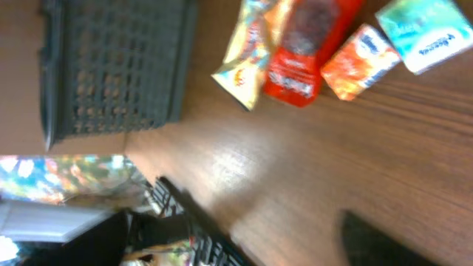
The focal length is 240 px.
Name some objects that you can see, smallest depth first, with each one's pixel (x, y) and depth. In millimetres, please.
- teal white packet: [426, 33], 228 mm
- orange snack packet: [366, 57], 271 mm
- red snack package: [315, 29], 311 mm
- gray plastic basket: [107, 66], 470 mm

